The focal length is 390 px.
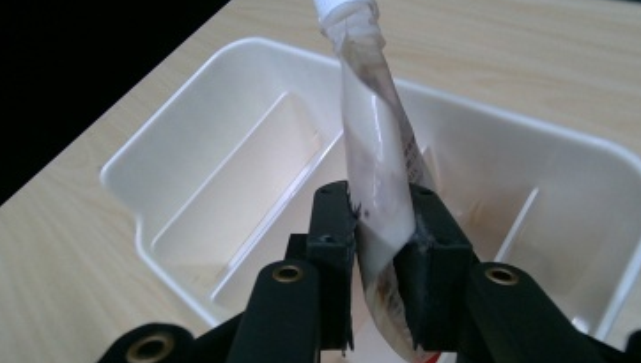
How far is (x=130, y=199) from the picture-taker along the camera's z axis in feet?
0.74

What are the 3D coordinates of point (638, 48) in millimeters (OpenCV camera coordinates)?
(218, -91, 255)

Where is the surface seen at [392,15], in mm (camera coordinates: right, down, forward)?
(66, -153, 353)

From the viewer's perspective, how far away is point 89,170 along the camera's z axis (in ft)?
1.22

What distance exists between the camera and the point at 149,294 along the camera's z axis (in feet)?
0.91

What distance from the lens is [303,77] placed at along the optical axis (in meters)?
0.23

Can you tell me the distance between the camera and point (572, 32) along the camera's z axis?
0.28 meters

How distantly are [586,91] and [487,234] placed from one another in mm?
127

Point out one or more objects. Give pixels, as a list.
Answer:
- crumpled plastic tube (370, 121)

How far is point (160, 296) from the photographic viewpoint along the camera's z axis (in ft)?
0.89

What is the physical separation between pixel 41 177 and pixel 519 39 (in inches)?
17.86

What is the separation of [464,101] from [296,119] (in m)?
0.12

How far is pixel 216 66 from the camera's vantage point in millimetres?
238

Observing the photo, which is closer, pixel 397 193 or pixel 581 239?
pixel 397 193

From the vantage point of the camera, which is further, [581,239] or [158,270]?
[158,270]

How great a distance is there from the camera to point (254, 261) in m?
0.20

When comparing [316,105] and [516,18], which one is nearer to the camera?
[316,105]

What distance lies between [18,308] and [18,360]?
0.142 feet
